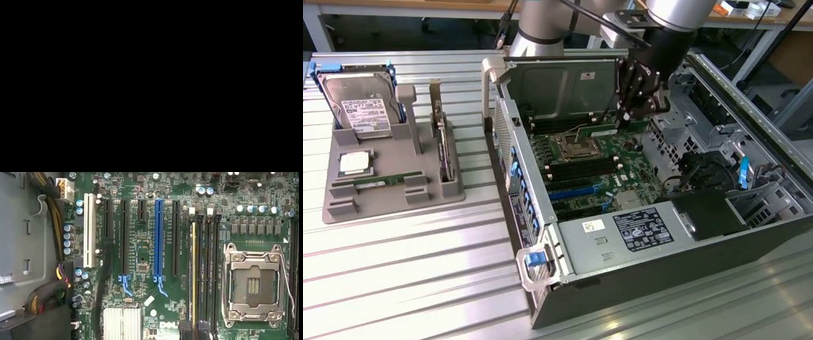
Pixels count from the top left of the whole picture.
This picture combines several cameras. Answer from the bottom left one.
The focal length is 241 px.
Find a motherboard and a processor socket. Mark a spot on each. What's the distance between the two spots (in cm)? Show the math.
Motherboard: at (144, 248), depth: about 29.1 cm
Processor socket: at (253, 285), depth: about 29.0 cm
Offset in the image plane: about 13.9 cm
Depth offset = 29.1 - 29.0 = 0.1 cm
Distance = sqrt(offset in the image plane^2 + depth offset^2) = sqrt(13.9^2 + 0.1^2) = 13.9 cm
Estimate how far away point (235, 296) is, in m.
0.291
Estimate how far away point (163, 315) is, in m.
0.294
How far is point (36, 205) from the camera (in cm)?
24.3
